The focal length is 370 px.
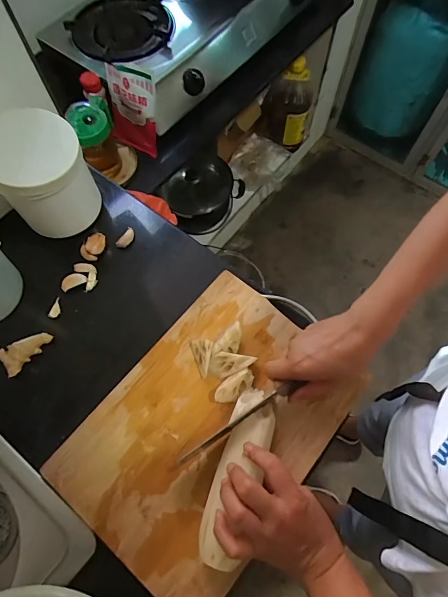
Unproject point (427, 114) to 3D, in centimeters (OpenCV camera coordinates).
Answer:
(78.7, -71.4, 143.4)

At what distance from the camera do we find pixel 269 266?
140.1 centimetres

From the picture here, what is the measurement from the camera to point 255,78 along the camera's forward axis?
883 millimetres

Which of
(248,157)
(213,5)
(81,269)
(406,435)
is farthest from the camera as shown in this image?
(248,157)

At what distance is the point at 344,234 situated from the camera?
57.82 inches

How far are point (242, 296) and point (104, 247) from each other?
216mm

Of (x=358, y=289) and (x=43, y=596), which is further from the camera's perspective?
(x=358, y=289)

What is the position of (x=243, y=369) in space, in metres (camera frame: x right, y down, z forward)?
(0.023, 0.087, 0.450)

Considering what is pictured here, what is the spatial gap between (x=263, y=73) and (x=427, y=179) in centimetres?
103.4

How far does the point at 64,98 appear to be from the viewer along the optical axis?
3.021 feet

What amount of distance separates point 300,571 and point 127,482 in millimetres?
198

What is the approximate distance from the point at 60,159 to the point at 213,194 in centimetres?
82.9

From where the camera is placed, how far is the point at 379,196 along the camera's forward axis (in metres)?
1.576

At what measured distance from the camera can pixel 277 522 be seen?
1.106 feet

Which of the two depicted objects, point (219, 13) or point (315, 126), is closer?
point (219, 13)

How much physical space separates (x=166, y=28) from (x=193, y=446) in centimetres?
89.4

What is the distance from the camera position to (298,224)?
148.1 centimetres

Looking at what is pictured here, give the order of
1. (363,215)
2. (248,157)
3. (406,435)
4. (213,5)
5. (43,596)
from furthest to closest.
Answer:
(363,215), (248,157), (213,5), (406,435), (43,596)

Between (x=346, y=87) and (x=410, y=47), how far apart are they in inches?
11.50

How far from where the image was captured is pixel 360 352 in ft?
1.245

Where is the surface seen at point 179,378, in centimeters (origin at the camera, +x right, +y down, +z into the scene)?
(-5.5, 10.0, 46.3)

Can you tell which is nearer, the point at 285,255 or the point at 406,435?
the point at 406,435

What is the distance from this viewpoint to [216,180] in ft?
4.135
